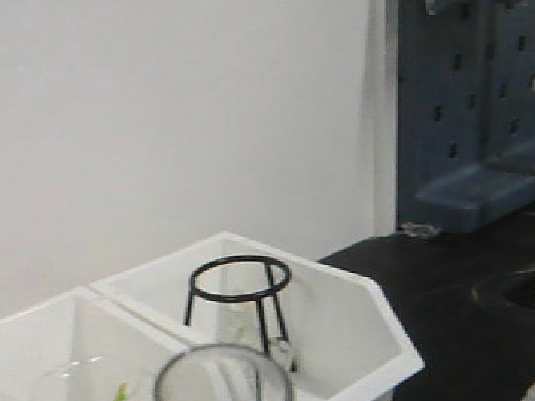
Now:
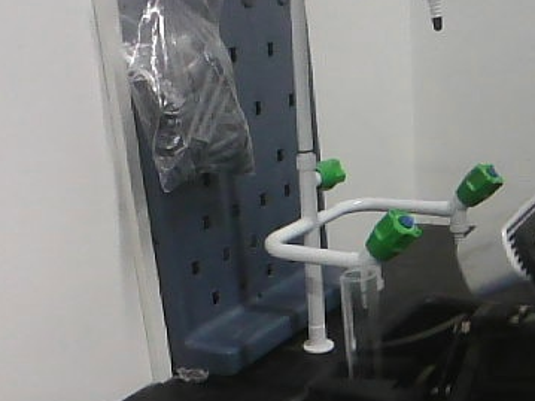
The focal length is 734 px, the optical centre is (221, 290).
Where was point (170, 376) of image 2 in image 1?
[393, 231]
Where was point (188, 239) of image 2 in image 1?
[435, 79]
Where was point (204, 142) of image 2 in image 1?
out of view
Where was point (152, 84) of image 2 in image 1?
out of view
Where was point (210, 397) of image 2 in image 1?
[442, 253]
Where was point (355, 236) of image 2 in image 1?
out of view
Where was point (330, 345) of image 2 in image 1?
out of view
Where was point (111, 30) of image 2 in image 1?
out of view
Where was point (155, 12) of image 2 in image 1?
out of view
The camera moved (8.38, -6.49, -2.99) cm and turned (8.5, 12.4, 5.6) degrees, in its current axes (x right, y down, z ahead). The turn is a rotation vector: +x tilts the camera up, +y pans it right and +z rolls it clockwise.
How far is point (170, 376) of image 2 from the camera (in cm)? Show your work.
In image 1: (393, 231)
Lens distortion: small
With the camera's turn undone = (393, 231) rotated by (-8.5, -12.4, -5.6) degrees = (230, 332)
Parallax in x = 230 - 170 = 60 px
Pixels from centre = 230 - 221 = 9 px
Depth = (focal length * move right - pixels from centre * move ahead) / parallax = (734 * 8.38 - 9 * (-2.99)) / 60 = (6150.92 - (-26.91)) / 60 = 6177.83 / 60 = 103.0 cm
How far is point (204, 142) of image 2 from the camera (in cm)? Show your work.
In image 1: out of view, so can't triangulate
Estimated depth ~ 90.1 cm
